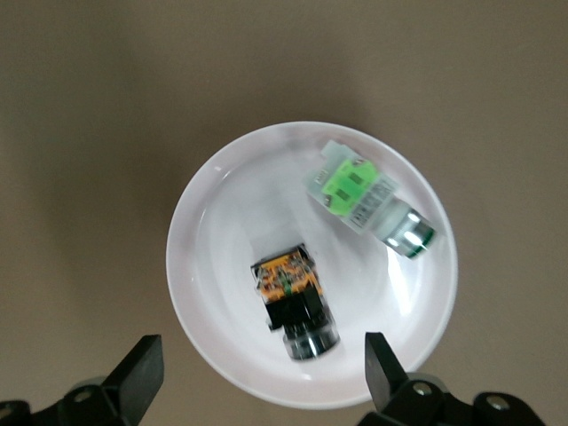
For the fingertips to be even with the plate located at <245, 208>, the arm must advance 79mm.
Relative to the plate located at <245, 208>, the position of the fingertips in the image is lower.
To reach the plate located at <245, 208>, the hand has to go left.
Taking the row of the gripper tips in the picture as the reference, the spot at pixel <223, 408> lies below it.
